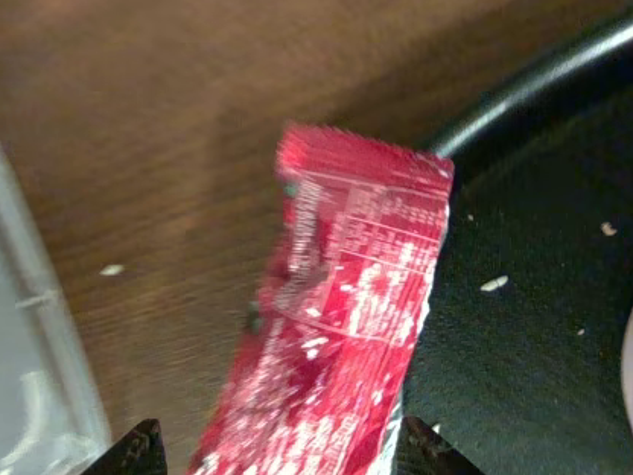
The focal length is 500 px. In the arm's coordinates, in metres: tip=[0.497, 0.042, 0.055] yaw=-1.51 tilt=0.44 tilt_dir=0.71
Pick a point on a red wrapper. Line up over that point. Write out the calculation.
Red wrapper: at (291, 437)
Spot straight below the gripper: (308, 399)
Gap right in the picture ≈ -0.004 m
Gap up in the picture ≈ -0.011 m
Picture right, in the arm's axes = (cos(yaw), sin(yaw)) = (cos(-1.51), sin(-1.51)) = (0.061, -0.998)
Picture up, in the arm's axes = (-sin(yaw), cos(yaw)) = (0.998, 0.061)
Move = gap right × picture right + gap up × picture up = -0.004 × (0.061, -0.998) + (-0.011) × (0.998, 0.061) = (-0.011, 0.003) m
Target = tip + move = (0.497, 0.042) + (-0.011, 0.003) = (0.486, 0.045) m
Distance to move = √((-0.011)² + 0.003²) = 0.011 m
Lined up already (within 0.02 m)? 0.011 < 0.02, so yes
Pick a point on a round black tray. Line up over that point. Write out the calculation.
Round black tray: at (620, 139)
Spot straight below the gripper: (308, 399)
Gap right in the picture ≈ 0.072 m
Gap up in the picture ≈ 0.064 m
Picture right, in the arm's axes = (cos(yaw), sin(yaw)) = (cos(-1.51), sin(-1.51)) = (0.061, -0.998)
Picture up, in the arm's axes = (-sin(yaw), cos(yaw)) = (0.998, 0.061)
Move = gap right × picture right + gap up × picture up = 0.072 × (0.061, -0.998) + 0.064 × (0.998, 0.061) = (0.068, -0.068) m
Target = tip + move = (0.497, 0.042) + (0.068, -0.068) = (0.565, -0.026) m
Distance to move = √(0.068² + (-0.068)²) = 0.096 m
Lined up already (within 0.02 m)? 0.096 ≥ 0.02, so no
